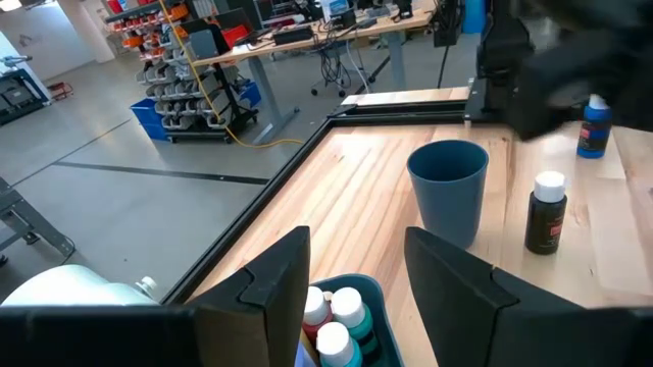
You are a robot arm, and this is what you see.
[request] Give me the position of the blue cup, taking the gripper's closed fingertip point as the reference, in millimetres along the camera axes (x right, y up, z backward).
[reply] (116, 14, -241)
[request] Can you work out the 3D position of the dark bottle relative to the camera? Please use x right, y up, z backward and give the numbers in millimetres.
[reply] (234, -28, -352)
